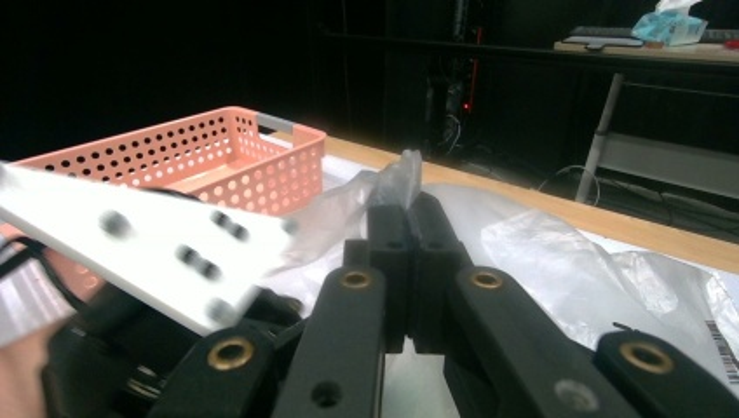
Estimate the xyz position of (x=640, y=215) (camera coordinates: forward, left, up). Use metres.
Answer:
(1.587, -1.147, -0.026)

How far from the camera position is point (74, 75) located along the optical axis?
0.897 meters

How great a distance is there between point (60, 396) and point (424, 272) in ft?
0.384

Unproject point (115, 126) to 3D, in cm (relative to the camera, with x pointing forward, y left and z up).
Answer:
(100.9, 67.7, 22.2)

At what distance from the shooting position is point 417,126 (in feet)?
5.777

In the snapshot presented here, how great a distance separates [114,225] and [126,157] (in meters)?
0.458

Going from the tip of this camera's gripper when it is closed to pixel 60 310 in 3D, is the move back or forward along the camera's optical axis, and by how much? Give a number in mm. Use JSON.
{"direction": "forward", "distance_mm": 212}

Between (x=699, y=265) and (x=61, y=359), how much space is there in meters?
0.474

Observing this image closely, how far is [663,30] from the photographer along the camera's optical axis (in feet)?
3.321

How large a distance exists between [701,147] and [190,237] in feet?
5.695

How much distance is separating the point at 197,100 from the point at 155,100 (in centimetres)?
13.6

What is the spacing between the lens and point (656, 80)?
4.356 feet

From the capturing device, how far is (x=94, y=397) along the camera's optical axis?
4.58 inches

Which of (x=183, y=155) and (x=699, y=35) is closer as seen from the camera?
(x=183, y=155)

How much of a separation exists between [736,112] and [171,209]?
1715mm

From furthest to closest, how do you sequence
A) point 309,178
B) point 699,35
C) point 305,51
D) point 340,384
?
1. point 305,51
2. point 699,35
3. point 309,178
4. point 340,384

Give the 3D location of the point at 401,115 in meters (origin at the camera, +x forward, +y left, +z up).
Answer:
(1.643, -0.143, 0.403)

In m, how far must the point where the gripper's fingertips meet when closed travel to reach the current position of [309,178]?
0.336

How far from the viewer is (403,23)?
1495 millimetres

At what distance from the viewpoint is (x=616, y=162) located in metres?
1.487

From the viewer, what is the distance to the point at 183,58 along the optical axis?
1.115 m

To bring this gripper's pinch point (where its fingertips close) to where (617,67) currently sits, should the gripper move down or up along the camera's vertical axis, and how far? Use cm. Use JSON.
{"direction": "up", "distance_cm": 34.3}

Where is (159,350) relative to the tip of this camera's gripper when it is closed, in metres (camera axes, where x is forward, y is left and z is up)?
(0.019, 0.082, -0.043)

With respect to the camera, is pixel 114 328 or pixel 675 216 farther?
pixel 675 216

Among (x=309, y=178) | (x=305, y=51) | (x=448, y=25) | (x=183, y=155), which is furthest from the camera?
(x=448, y=25)

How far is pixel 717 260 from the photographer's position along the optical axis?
369 mm

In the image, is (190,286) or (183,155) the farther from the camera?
(183,155)
